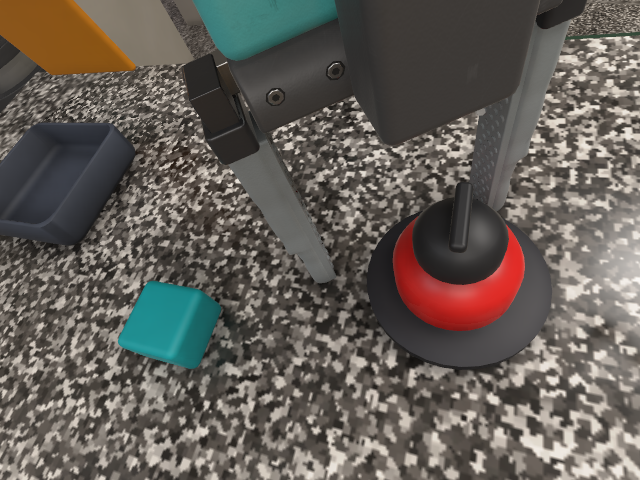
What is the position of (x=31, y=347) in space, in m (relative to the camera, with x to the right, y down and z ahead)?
(-0.170, 0.063, 0.219)

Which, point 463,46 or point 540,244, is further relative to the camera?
point 540,244

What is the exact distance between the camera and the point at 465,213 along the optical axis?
0.415ft

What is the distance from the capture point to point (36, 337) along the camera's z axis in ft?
0.729

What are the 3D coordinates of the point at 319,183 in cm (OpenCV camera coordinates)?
(0.0, -3.5, 22.8)

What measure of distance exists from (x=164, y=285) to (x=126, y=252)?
7.2 cm

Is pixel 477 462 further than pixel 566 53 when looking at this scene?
No

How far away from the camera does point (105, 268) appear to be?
0.236 m

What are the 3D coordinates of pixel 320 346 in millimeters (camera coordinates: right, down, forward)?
(0, 51, 177)

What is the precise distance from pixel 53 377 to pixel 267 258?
0.440 feet

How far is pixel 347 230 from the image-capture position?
206 mm

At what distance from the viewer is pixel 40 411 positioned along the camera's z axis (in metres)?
0.197

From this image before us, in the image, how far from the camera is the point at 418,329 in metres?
0.161

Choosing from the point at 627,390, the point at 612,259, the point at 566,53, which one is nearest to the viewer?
the point at 627,390

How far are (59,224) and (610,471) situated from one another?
30.0cm

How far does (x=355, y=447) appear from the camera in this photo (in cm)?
15.3

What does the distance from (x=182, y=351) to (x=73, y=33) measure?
22.9 centimetres

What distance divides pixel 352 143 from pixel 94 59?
0.657 ft

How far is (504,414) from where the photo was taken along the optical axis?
0.146 meters

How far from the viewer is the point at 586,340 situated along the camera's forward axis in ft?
0.497

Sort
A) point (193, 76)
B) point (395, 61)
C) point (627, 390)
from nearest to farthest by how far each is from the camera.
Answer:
1. point (395, 61)
2. point (193, 76)
3. point (627, 390)

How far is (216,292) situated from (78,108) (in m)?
0.264
